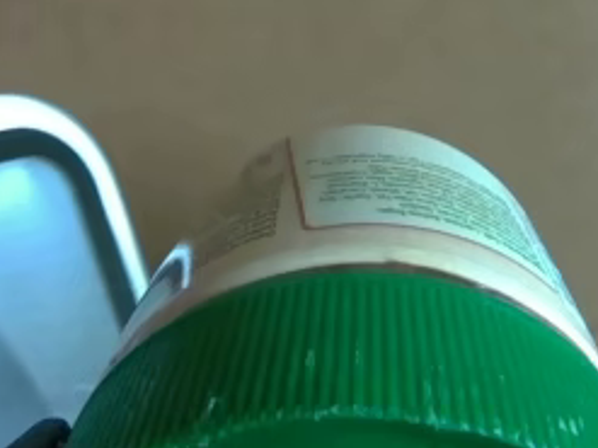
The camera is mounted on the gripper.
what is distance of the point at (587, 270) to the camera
19.2 centimeters
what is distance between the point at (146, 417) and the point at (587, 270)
15.0 centimeters
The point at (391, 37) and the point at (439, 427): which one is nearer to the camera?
The point at (439, 427)
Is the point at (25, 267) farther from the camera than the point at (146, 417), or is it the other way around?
The point at (25, 267)
